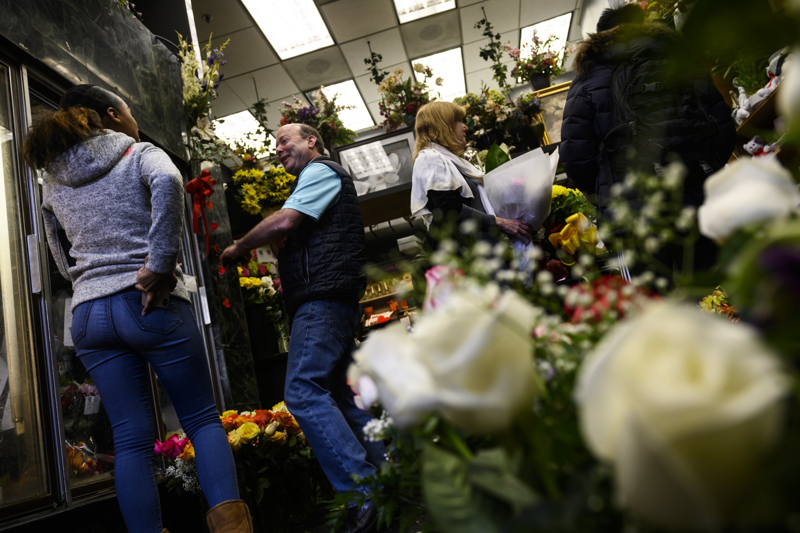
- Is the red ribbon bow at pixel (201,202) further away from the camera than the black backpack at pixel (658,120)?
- yes
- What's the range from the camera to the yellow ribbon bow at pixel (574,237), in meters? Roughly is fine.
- approx. 2.61 meters
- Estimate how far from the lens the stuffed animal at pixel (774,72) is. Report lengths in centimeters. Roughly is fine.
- approx. 251 centimeters
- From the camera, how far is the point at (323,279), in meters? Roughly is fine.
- approx. 2.34 meters
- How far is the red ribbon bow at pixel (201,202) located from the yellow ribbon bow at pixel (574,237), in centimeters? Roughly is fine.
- approx. 189 centimeters
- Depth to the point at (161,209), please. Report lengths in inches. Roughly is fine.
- approx. 83 inches
